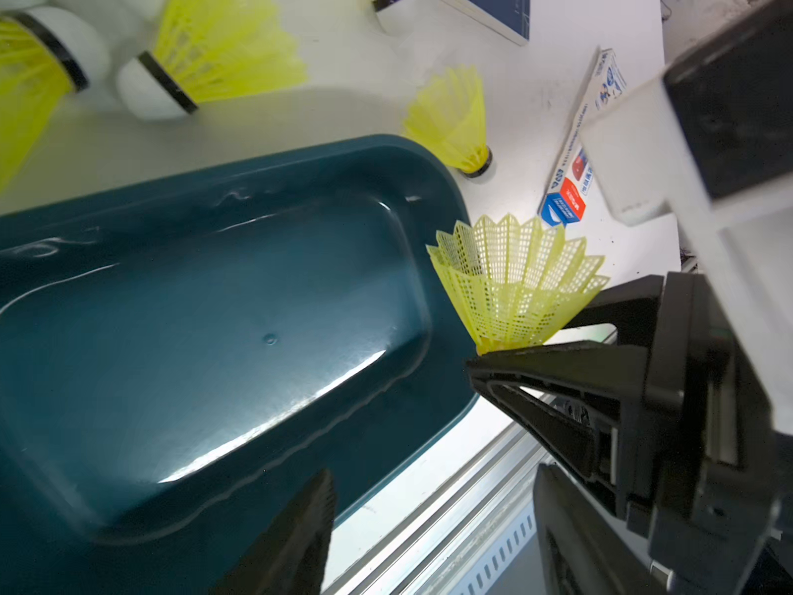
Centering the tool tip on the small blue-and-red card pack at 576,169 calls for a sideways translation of 5.5 in right.
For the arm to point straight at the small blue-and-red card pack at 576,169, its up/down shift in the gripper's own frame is 1.6 in up.
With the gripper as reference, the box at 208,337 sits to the left.
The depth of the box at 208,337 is 7.3 in.
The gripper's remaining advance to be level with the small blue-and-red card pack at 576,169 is 11.6 in.
